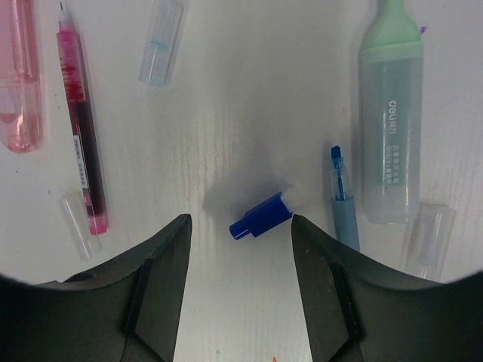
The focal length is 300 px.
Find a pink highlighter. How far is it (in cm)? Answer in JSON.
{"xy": [20, 109], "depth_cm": 16.1}
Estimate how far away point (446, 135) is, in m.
0.134
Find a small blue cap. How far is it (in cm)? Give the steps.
Pixel: (272, 213)
Endpoints: (231, 235), (285, 205)
Size in pixels = √((285 - 231)² + (235 - 205)²) = 62 px
Actual size ≈ 3.3 cm
Depth = focal length × actual size / size in pixels = 300 × 3.3 / 62 = 16.0 cm
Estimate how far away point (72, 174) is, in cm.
17.4
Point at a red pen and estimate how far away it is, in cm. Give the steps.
Pixel: (68, 37)
Endpoints: (71, 120), (92, 116)
Size in pixels = √((92 - 71)² + (120 - 116)²) = 21 px
Actual size ≈ 1.1 cm
Depth = focal length × actual size / size in pixels = 300 × 1.1 / 21 = 15.7 cm
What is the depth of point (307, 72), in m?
0.138
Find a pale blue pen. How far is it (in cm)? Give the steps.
Pixel: (343, 199)
Endpoints: (331, 200), (353, 197)
Size in pixels = √((353 - 331)² + (200 - 197)²) = 22 px
Actual size ≈ 1.0 cm
Depth = focal length × actual size / size in pixels = 300 × 1.0 / 22 = 13.6 cm
